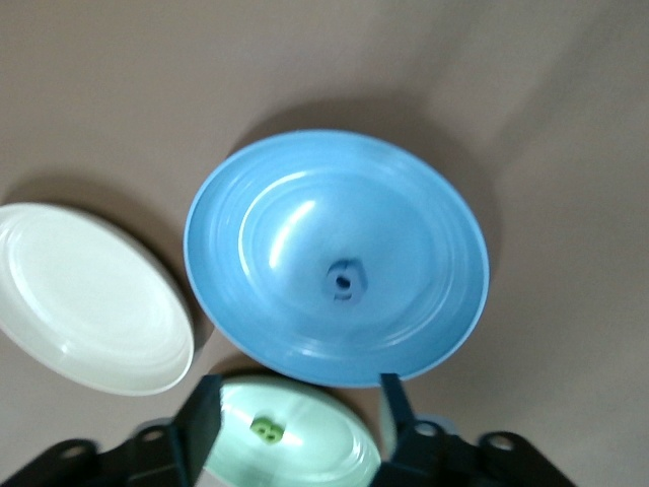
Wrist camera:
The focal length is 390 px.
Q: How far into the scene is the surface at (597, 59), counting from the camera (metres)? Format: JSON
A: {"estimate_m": 0.191}
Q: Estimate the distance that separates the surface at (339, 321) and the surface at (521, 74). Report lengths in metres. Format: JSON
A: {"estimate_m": 0.198}
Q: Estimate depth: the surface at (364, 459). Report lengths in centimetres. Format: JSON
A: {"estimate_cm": 36.9}
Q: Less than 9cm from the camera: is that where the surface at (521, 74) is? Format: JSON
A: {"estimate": false}
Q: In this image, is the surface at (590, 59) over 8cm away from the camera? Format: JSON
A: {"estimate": true}
